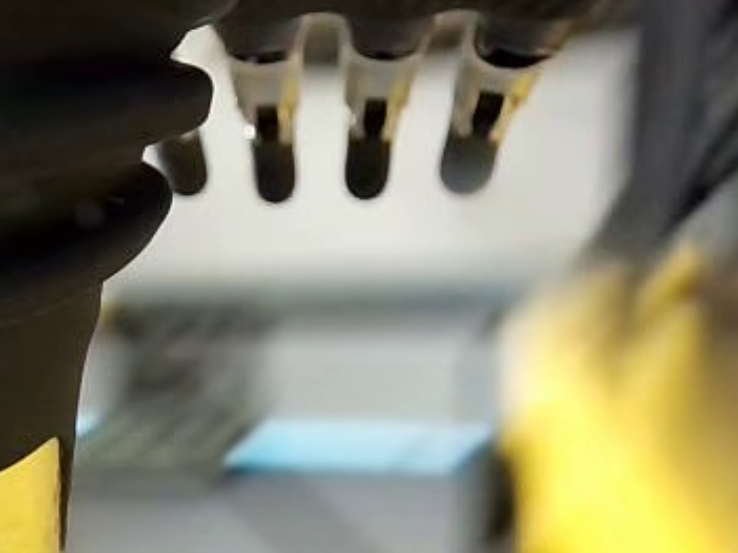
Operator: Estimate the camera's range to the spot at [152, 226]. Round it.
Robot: 7 centimetres, roughly.
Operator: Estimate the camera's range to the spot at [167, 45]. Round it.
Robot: 6 centimetres, roughly.
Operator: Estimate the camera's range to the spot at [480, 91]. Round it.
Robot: 14 centimetres, roughly.
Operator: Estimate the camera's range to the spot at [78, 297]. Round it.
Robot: 7 centimetres, roughly.
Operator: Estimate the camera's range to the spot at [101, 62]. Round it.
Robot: 5 centimetres, roughly.
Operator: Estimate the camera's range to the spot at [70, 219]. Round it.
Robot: 6 centimetres, roughly.
